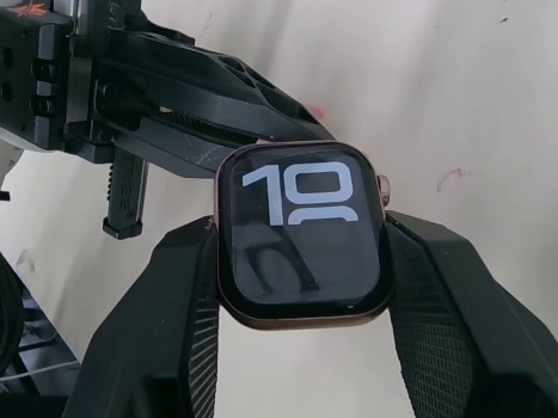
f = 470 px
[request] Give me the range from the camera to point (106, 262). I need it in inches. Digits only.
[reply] 12.0
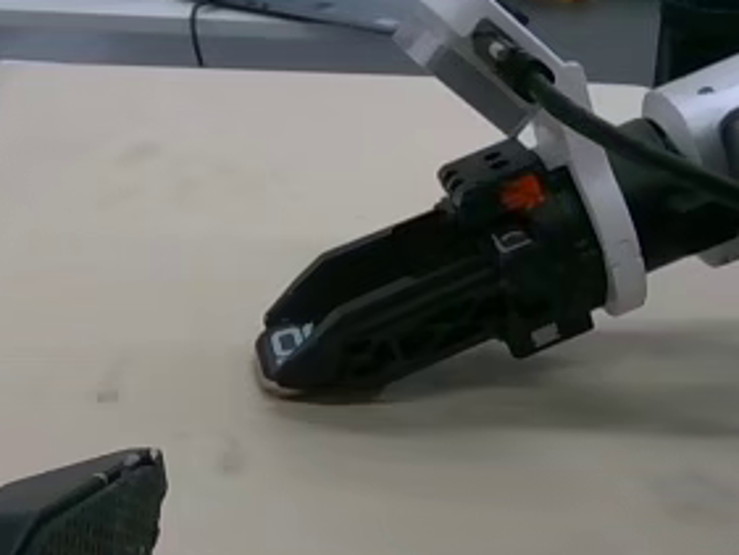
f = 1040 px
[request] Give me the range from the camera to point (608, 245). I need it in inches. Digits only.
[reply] 12.1
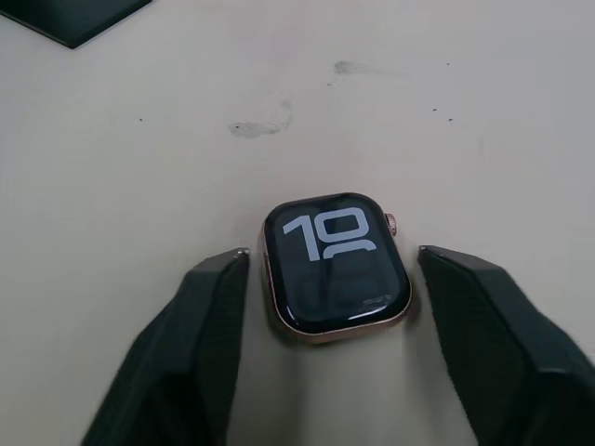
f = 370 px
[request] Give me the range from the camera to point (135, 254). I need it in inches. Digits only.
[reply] 4.1
